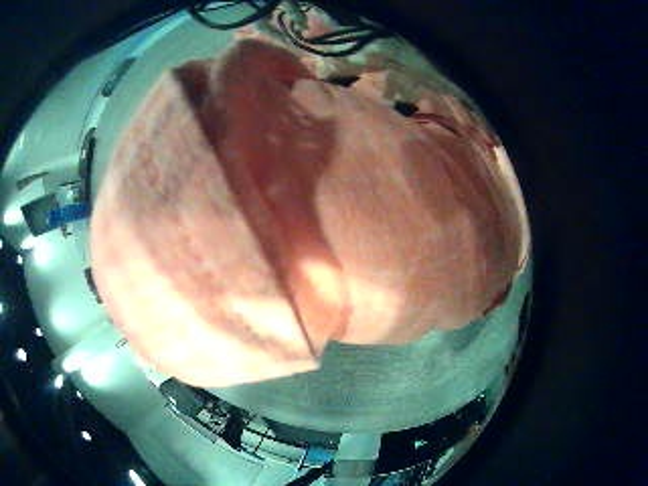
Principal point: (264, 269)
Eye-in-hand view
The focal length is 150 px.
Relative to the camera, pixel x=343, y=353 sits at a depth of 3.6 in.
The picture puts pixel x=353, y=381 at a depth of 3.8 in.
Pixel x=331, y=379 has a depth from the camera of 4.1 in.
Pixel x=296, y=399 sits 5.3 in from the camera.
The picture puts pixel x=341, y=391 at a depth of 4.1 in.
Measured from the camera, pixel x=335, y=375 is 4.0 in away.
The camera is separated from pixel x=369, y=353 by 3.3 in.
